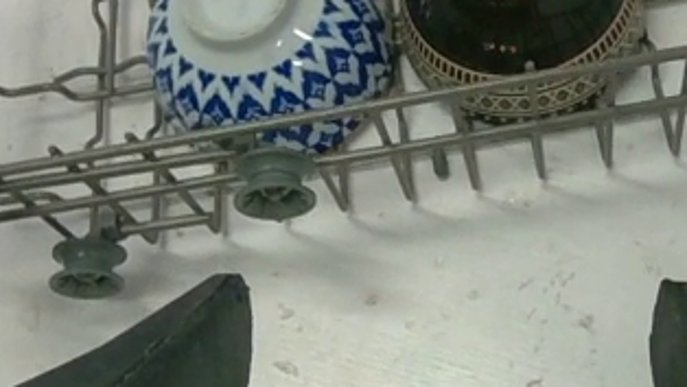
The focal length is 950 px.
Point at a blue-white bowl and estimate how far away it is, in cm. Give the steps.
Pixel: (272, 31)
Opposite edges: (146, 45), (374, 4)
Span in the image = sqrt((374 - 146)^2 + (45 - 4)^2) = 232 px
Physical span: about 10.1 cm
Distance from the camera = focal length * physical span / span in the image = 950 * 10.1 / 232 = 41.4 cm
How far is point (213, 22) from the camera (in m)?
0.398
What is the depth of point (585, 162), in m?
0.418
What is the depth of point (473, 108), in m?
0.414
